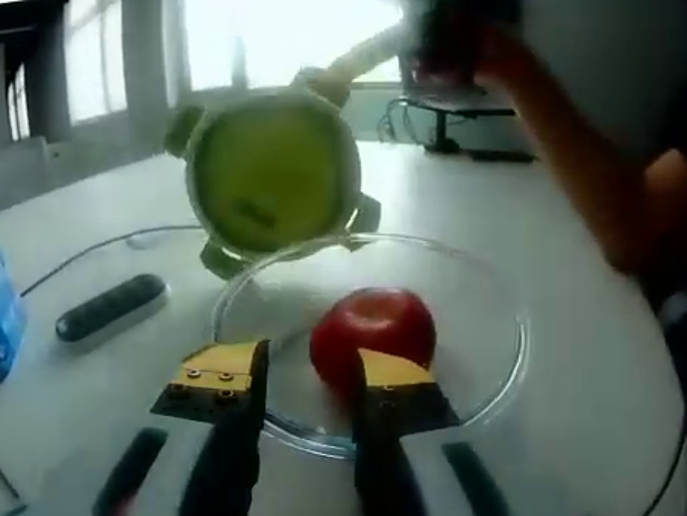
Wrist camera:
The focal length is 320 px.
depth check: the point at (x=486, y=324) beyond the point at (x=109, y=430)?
yes
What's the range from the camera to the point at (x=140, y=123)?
It's about 2.05 meters away.
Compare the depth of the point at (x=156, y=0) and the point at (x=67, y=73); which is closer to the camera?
The point at (x=156, y=0), I think.
